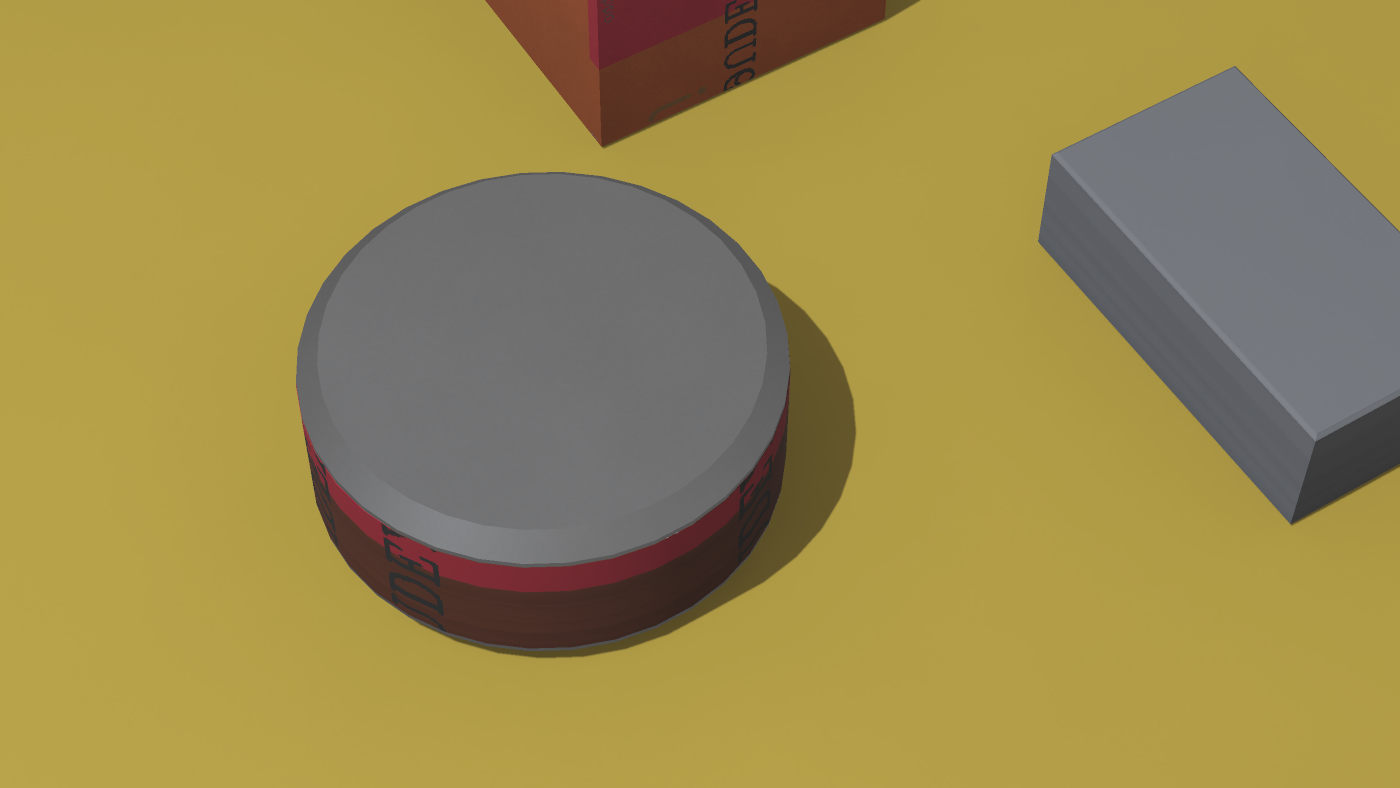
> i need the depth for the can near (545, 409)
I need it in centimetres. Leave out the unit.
48.5
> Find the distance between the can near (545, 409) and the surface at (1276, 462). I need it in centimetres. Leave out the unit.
13.0
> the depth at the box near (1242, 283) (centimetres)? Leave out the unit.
51.3
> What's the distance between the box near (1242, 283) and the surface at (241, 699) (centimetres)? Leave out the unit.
19.0
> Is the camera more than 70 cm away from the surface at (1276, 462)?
no
